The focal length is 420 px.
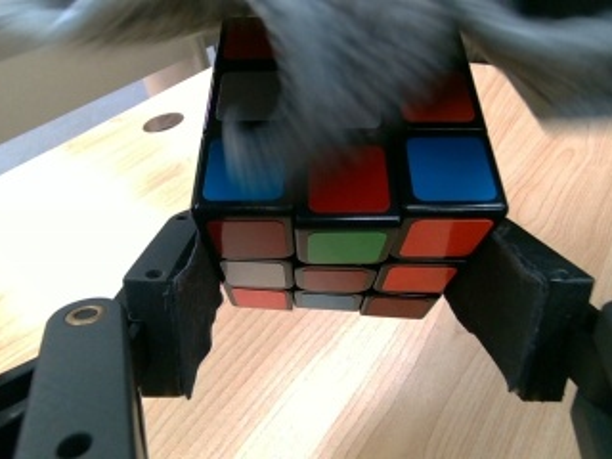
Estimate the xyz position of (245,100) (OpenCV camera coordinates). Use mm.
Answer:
(-13, -27, 87)

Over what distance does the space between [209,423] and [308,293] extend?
120 mm

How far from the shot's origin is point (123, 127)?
481 millimetres

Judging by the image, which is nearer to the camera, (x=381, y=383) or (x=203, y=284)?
(x=203, y=284)

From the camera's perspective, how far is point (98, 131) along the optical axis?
0.48m

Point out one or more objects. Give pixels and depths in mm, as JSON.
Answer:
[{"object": "colour-tiled puzzle cube", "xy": [350, 238], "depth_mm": 84}, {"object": "fuzzy grey cloth", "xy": [347, 58], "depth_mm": 72}]

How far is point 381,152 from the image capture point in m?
0.08

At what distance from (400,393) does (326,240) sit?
0.453 ft

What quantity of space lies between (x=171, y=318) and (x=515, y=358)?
0.211 feet

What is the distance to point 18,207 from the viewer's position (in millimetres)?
373

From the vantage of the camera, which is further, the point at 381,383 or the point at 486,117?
the point at 486,117

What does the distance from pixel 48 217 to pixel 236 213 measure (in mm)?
345

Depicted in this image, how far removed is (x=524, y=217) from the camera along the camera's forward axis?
27.3 centimetres

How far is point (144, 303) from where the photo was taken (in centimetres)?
7.2

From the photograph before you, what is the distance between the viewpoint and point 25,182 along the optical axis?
1.342ft

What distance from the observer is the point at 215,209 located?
0.08 m

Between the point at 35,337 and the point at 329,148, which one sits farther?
the point at 35,337

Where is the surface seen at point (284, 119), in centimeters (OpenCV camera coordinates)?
(-0.5, -2.2, 8.4)
